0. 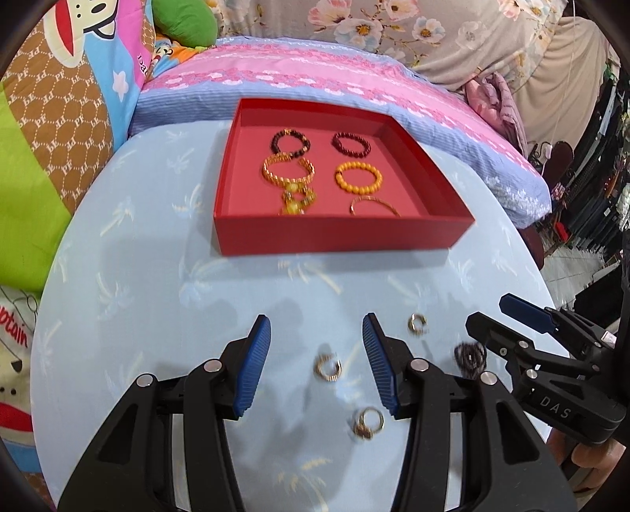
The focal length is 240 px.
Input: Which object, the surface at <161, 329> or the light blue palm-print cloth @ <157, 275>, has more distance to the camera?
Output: the light blue palm-print cloth @ <157, 275>
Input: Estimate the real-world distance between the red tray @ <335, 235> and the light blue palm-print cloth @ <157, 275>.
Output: 149 mm
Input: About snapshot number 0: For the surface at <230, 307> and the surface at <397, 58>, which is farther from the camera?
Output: the surface at <397, 58>
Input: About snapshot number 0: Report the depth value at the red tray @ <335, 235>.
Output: 187 mm
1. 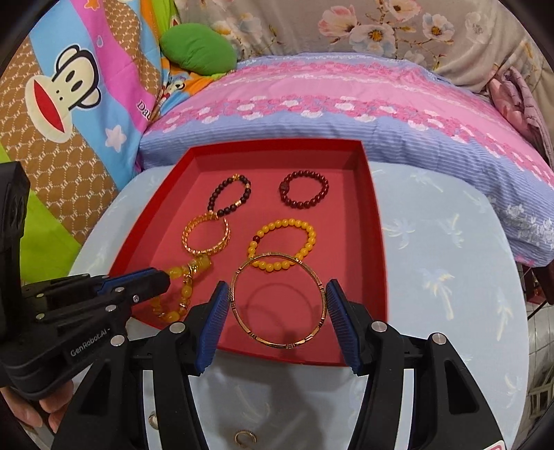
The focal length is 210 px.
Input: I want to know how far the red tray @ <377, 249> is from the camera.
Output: 151 mm
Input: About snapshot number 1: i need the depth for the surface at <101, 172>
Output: 294 mm
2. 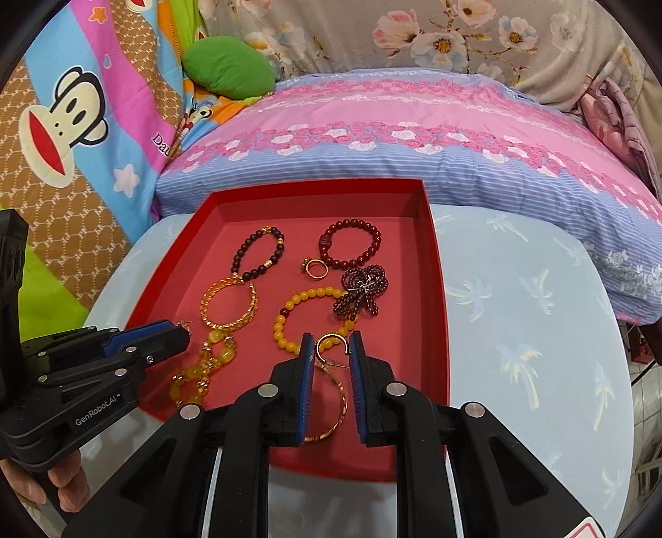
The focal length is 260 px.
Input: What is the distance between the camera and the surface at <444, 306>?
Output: 136 mm
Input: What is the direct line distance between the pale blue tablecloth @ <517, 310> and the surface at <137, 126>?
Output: 634 mm
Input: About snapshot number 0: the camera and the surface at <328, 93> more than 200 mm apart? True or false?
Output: true
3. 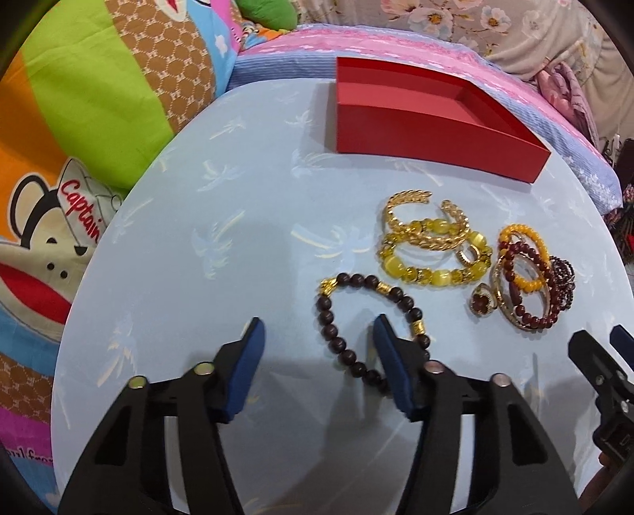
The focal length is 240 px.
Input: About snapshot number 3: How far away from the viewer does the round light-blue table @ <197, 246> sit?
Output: 152 mm
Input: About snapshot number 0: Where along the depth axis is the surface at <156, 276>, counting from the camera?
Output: 166 mm
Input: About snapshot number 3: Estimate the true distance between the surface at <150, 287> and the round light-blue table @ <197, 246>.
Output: 45 mm
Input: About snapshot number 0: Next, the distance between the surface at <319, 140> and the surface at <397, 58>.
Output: 1045 mm
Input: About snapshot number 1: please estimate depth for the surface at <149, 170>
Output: 370 mm
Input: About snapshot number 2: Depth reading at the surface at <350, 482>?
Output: 121 mm
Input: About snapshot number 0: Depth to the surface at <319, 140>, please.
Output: 323 mm
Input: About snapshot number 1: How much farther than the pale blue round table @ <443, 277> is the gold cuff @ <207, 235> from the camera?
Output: 73 mm
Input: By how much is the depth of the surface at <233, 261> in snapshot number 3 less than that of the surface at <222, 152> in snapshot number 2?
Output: 242 mm
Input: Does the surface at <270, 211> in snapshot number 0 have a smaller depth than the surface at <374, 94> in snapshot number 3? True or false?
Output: true
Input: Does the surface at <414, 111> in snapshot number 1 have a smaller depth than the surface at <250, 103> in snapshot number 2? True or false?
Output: true
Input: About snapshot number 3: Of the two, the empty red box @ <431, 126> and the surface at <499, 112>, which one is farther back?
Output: the surface at <499, 112>
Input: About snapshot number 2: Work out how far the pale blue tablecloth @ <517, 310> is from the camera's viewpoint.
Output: 172 mm
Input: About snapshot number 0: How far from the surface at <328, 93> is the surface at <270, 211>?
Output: 316 mm
